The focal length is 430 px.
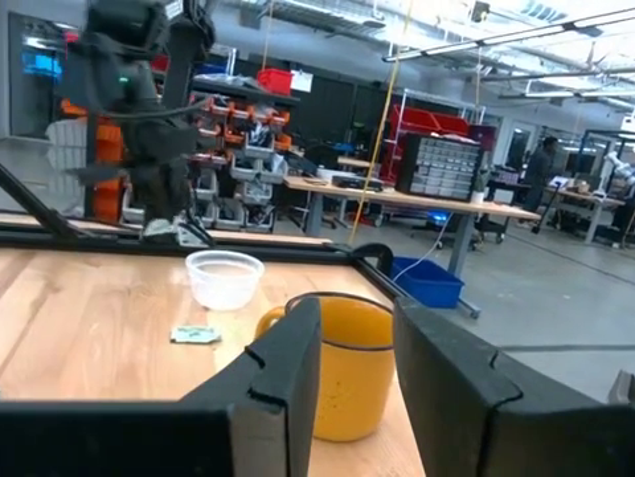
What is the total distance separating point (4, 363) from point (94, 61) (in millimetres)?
303

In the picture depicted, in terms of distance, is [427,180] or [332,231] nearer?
[427,180]

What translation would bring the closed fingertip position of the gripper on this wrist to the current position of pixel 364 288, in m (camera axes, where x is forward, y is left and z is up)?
(0.616, -0.070, -0.065)

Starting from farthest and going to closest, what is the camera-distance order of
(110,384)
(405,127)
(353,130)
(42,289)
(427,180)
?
(353,130) > (405,127) > (427,180) > (42,289) > (110,384)

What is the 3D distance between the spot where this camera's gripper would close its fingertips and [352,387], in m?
0.25

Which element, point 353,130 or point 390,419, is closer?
point 390,419

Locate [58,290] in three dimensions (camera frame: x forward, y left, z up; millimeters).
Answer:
(527, 324, -65)

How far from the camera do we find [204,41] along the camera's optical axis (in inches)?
28.09

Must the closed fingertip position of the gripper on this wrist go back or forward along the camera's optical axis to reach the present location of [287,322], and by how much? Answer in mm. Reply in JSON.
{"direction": "back", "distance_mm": 21}

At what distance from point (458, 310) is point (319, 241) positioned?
2.40m

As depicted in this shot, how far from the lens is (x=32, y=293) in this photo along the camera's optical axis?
508mm

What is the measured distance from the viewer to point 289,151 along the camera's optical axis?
2599 mm

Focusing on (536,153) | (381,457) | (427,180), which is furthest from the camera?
(536,153)

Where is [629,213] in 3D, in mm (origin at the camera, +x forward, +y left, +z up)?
(5702, -4169, 328)

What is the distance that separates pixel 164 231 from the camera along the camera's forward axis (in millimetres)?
714

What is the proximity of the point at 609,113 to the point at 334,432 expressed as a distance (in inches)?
278.39

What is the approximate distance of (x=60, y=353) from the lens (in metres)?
0.41

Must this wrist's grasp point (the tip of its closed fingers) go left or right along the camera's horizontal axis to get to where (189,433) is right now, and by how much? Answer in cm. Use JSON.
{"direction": "left", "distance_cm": 2.0}

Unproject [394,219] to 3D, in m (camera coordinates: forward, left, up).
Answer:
(5.298, -0.955, 0.237)

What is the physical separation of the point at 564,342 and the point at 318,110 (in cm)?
333.1

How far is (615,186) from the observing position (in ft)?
18.84

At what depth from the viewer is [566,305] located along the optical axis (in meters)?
3.59

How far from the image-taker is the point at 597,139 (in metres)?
5.77

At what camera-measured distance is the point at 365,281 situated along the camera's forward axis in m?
0.76

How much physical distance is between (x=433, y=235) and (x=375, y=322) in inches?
184.09

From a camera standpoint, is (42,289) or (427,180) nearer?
(42,289)

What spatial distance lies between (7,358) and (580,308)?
4069 millimetres
